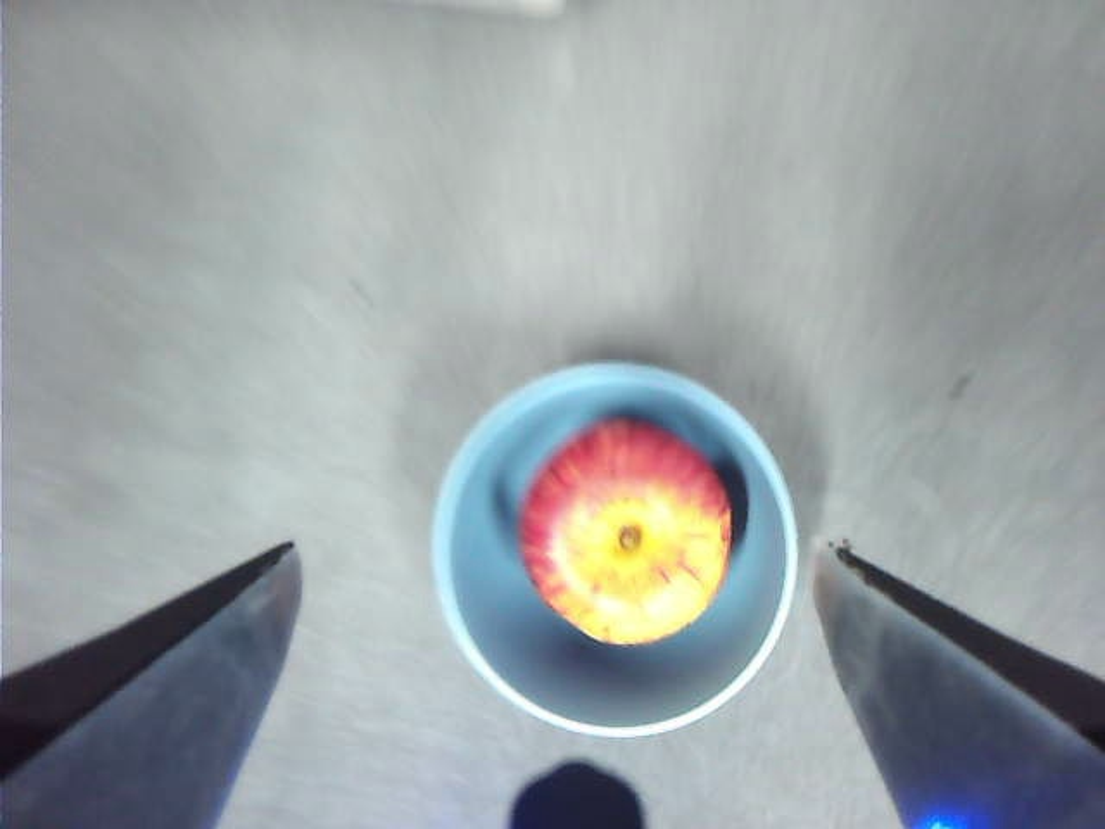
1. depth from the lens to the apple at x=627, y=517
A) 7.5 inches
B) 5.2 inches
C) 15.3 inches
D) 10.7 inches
D
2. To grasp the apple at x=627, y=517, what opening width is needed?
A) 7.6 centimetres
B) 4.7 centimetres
A
